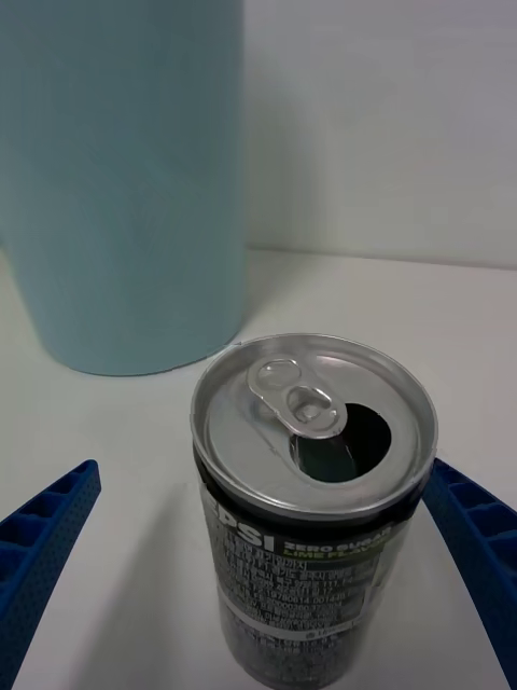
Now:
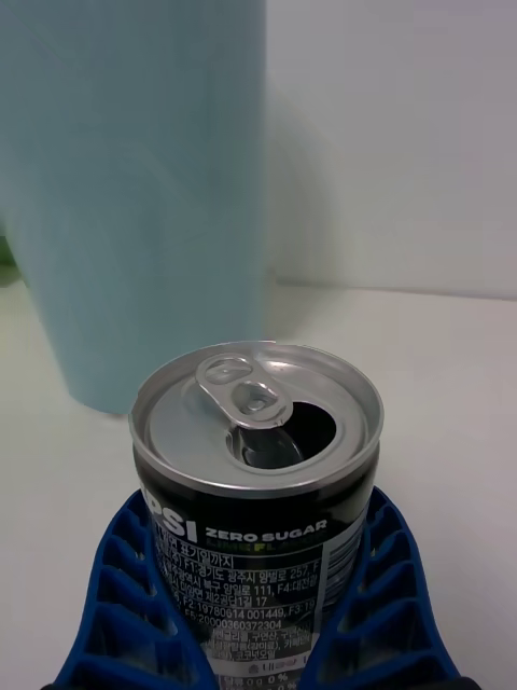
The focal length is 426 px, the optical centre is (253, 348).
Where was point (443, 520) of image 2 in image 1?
hidden
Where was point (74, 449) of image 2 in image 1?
[49, 408]
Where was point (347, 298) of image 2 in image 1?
[329, 269]
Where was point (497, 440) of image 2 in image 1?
[470, 402]
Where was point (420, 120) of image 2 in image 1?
[404, 86]
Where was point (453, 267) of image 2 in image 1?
[436, 240]
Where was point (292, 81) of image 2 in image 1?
[276, 43]
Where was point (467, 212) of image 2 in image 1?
[450, 183]
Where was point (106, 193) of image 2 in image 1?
[77, 140]
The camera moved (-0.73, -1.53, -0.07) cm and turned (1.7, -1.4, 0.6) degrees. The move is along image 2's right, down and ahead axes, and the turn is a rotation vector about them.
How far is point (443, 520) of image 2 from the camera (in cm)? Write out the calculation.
In image 1: hidden, so can't triangulate
Depth ≈ 19.6 cm
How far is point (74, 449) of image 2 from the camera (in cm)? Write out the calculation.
In image 1: (49, 408)
Lens distortion: small
Without the rotation = (49, 408) rotated by (-1.7, 1.4, -0.6) degrees = (61, 422)
Parallax in y = 422 - 449 = -27 px
Pixels from centre = 422 - 348 = 74 px
Depth = (focal length * move down - pixels from centre * move ahead) / parallax = (426 * (-1.53) - 74 * (-0.07)) / (-27) = (-651.78 - (-5.18)) / (-27) = -646.6 / (-27) = 23.9 cm
